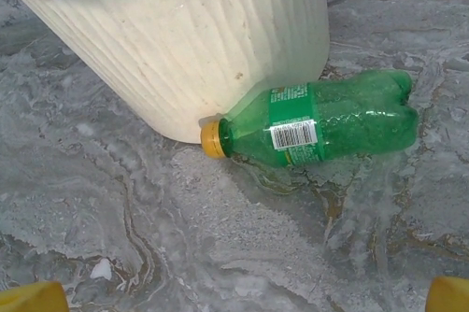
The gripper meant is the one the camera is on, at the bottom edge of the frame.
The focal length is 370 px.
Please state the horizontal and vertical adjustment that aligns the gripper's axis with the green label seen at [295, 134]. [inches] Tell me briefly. It's 1.4 in right and 0.8 in down.
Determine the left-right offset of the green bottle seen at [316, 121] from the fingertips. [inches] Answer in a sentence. The lateral offset of the green bottle seen at [316, 121] from the gripper fingertips is 1.9 in right.
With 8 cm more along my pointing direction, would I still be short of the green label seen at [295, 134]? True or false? True.
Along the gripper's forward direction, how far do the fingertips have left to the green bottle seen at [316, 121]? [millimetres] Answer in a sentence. The green bottle seen at [316, 121] lies ahead of the gripper tips, along the gripper axis, by 168 mm.
